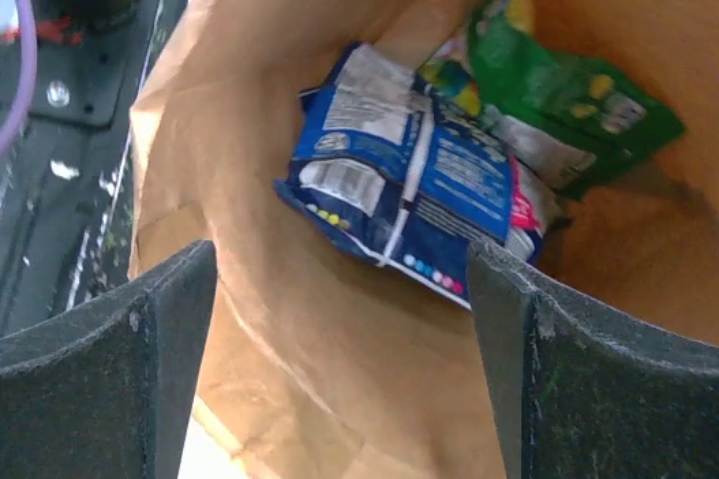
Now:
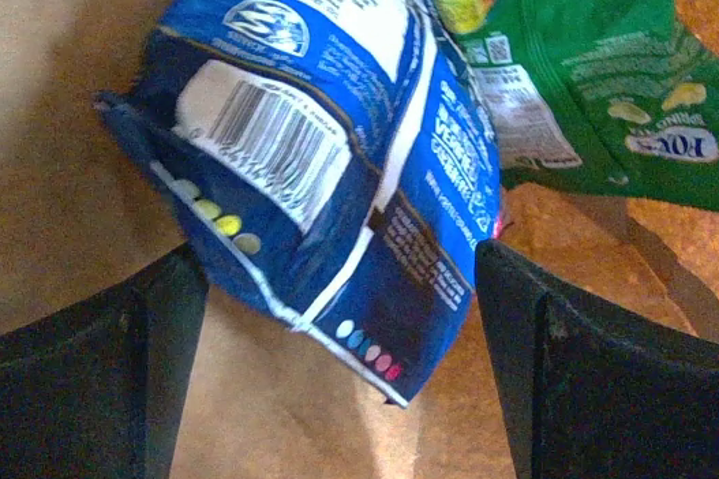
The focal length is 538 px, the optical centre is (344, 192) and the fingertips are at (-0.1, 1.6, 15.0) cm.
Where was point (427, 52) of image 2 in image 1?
[424, 128]
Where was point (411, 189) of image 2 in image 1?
[427, 189]
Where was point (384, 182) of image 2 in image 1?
[406, 188]
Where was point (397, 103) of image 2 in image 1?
[407, 153]
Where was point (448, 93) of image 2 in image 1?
[446, 143]
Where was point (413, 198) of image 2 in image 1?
[430, 193]
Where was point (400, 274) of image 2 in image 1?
[436, 231]
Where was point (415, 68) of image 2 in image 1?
[415, 136]
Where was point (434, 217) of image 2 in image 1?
[450, 201]
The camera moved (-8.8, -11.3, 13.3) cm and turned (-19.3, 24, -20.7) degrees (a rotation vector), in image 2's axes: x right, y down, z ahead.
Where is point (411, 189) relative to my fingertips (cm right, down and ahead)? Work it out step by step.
Same point in image 1: (427, 189)
Lens distortion: small
With the camera's turn undone = (427, 189) rotated by (19.3, -24, 20.7) degrees = (229, -11)
Parallax in y = -11 - 189 = -200 px
Pixels from centre = -11 - 192 = -203 px
Depth = (focal length * move down - pixels from centre * move ahead) / parallax = (538 * (-11.3) - (-203) * 13.3) / (-200) = (-6079.4 - (-2699.9)) / (-200) = -3379.5 / (-200) = 16.9 cm
Right of the camera = (x - centre x) * depth / focal length = (411 - 344) * 16.9 / 538 = 2.1 cm
Down from the camera = (y - centre y) * depth / focal length = (189 - 192) * 16.9 / 538 = -0.1 cm
Offset = (right, down, depth) - fingertips = (2.1, -0.1, 16.9) - (-0.1, 1.6, 15.0) = (2.2, -1.7, 1.9) cm
Would the fingertips close on that exact spot? no
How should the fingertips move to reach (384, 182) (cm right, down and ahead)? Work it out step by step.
Same point in image 1: (406, 188)
Lens distortion: small
With the camera's turn undone = (406, 188) rotated by (19.3, -24, 20.7) degrees = (208, -22)
Parallax in y = -22 - 182 = -204 px
Pixels from centre = -22 - 192 = -214 px
Depth = (focal length * move down - pixels from centre * move ahead) / parallax = (538 * (-11.3) - (-214) * 13.3) / (-204) = (-6079.4 - (-2846.2)) / (-204) = -3233.2 / (-204) = 15.8 cm
Right of the camera = (x - centre x) * depth / focal length = (384 - 344) * 15.8 / 538 = 1.2 cm
Down from the camera = (y - centre y) * depth / focal length = (182 - 192) * 15.8 / 538 = -0.3 cm
Offset = (right, down, depth) - fingertips = (1.2, -0.3, 15.8) - (-0.1, 1.6, 15.0) = (1.3, -1.9, 0.8) cm
Would the fingertips close on that exact spot? no
